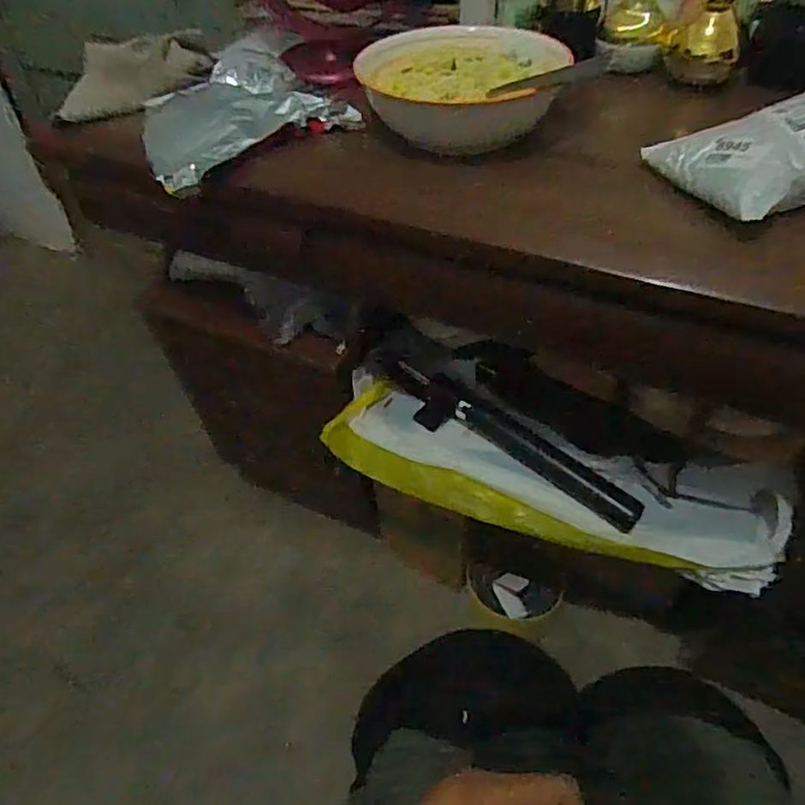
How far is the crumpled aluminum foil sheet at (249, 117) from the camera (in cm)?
58.4
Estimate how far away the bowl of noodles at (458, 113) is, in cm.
50.1
